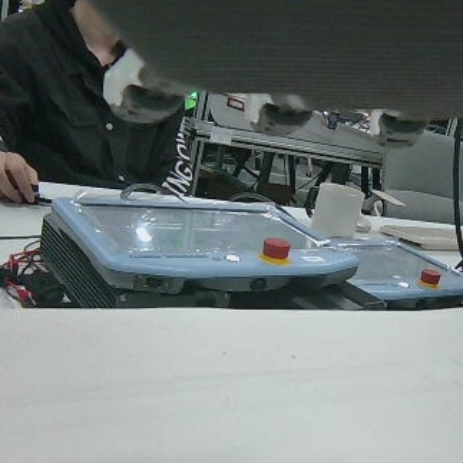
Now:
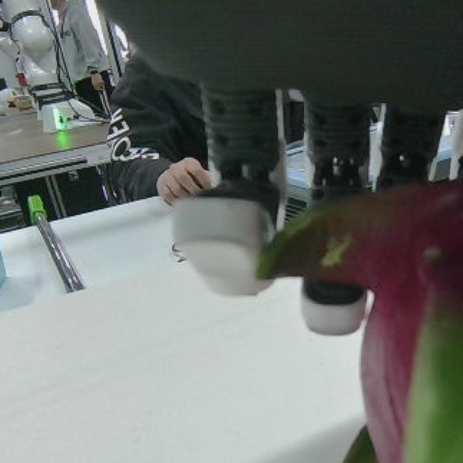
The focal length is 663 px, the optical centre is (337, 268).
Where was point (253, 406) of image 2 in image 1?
out of view
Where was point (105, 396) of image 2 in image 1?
out of view
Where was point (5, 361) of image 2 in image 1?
out of view
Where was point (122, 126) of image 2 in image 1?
out of view
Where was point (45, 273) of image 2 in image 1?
out of view
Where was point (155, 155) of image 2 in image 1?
out of view
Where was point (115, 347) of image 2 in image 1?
out of view
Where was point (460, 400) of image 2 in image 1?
out of view
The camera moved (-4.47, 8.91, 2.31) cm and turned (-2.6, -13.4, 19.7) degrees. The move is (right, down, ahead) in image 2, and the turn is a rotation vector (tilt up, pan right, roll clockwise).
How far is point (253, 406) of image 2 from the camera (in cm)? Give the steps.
In image 1: out of view, so can't triangulate
Depth by eye ≈ 28.4 cm
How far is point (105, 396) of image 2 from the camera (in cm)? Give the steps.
In image 1: out of view, so can't triangulate
Depth by eye ≈ 31.4 cm
